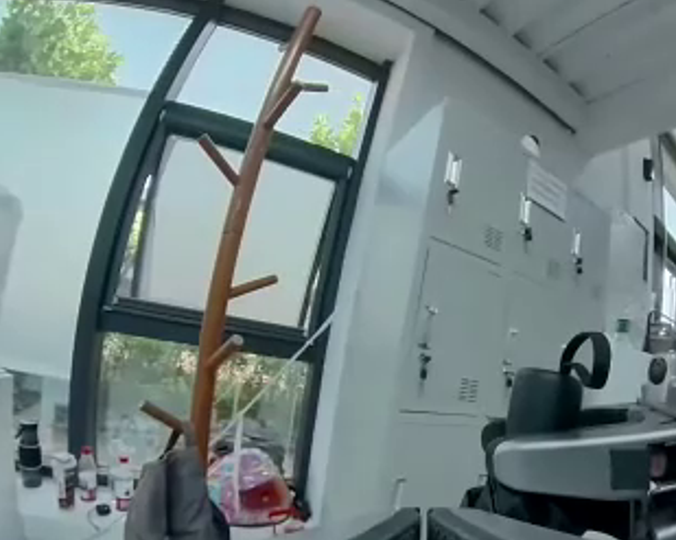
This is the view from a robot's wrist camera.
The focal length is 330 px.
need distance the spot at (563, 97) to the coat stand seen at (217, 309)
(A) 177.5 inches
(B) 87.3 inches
(B) 87.3 inches
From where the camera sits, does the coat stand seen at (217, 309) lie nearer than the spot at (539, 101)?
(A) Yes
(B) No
(A) Yes
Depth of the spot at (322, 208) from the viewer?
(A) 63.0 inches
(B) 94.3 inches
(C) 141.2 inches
(A) 63.0 inches
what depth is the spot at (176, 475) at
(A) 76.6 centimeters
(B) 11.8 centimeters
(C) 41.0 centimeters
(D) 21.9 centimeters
(C) 41.0 centimeters
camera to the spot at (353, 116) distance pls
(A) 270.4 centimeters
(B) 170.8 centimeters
(B) 170.8 centimeters
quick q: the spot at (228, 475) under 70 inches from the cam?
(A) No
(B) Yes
(B) Yes
